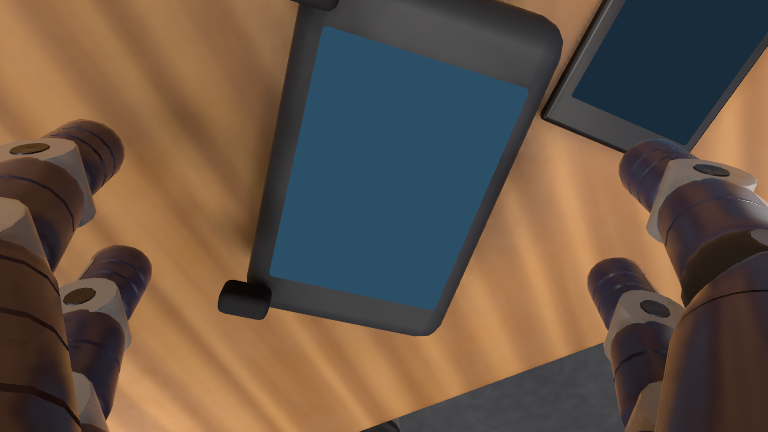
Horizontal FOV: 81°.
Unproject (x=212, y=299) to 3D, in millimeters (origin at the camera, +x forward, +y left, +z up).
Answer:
(352, 135, -66)

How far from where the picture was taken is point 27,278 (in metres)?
0.09

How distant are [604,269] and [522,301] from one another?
163mm

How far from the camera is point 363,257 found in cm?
27.4

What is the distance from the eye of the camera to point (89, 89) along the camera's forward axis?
276 mm

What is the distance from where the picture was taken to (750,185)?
5.56 inches

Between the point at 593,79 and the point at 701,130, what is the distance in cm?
8.8

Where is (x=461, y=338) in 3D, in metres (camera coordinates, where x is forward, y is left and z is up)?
(0.381, -0.066, -0.104)

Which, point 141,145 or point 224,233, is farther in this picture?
point 224,233

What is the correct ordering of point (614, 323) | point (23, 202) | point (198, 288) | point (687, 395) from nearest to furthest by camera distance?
point (687, 395) → point (23, 202) → point (614, 323) → point (198, 288)

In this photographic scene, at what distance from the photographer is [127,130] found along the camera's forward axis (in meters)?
0.29

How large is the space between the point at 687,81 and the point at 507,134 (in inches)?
5.23

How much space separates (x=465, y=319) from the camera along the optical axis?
37.2cm

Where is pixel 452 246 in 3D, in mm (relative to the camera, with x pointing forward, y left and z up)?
(273, -42, -19)

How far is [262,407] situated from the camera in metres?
0.41

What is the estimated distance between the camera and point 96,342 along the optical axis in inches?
6.06

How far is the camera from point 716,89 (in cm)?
28.1

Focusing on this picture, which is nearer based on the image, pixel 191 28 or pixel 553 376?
pixel 191 28

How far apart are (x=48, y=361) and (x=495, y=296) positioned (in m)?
0.33

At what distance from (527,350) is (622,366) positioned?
242mm

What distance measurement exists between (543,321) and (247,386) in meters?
0.26

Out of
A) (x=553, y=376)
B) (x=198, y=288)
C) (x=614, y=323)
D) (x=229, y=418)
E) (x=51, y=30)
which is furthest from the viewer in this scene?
(x=553, y=376)

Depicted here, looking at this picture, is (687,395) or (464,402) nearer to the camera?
(687,395)
